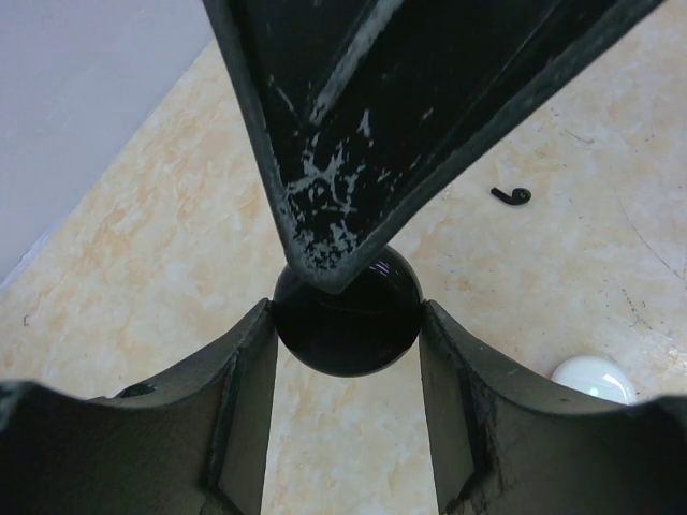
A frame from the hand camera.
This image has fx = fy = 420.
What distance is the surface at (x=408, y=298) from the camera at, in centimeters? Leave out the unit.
12.8
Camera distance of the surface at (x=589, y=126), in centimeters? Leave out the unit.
35.6
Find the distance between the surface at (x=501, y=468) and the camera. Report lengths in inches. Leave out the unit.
2.7
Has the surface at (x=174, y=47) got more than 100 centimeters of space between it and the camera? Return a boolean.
false
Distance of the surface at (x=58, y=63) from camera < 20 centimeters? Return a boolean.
false
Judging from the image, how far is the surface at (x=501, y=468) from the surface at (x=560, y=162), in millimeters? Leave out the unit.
344
